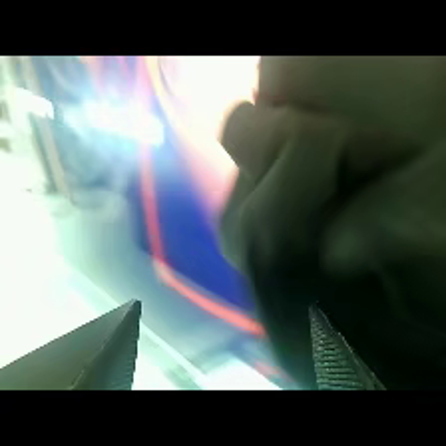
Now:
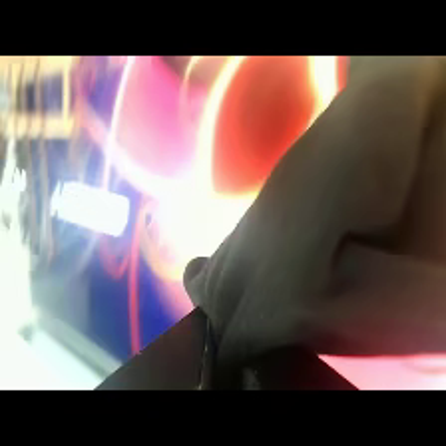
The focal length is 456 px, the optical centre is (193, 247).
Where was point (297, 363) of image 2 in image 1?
on the gripper
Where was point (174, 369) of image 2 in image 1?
on the gripper
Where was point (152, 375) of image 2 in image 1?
on the gripper
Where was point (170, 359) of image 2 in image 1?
on the gripper
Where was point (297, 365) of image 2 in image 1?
on the gripper
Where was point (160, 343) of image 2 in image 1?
on the gripper
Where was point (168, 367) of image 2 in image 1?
on the gripper
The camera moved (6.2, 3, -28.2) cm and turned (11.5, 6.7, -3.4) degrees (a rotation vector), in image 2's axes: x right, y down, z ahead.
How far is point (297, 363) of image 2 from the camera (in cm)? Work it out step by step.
Same point in image 1: it moves with the camera, so can't triangulate
Depth by eye ≈ 11.2 cm
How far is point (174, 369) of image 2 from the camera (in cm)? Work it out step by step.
Same point in image 1: it moves with the camera, so can't triangulate
Depth by eye ≈ 10.7 cm
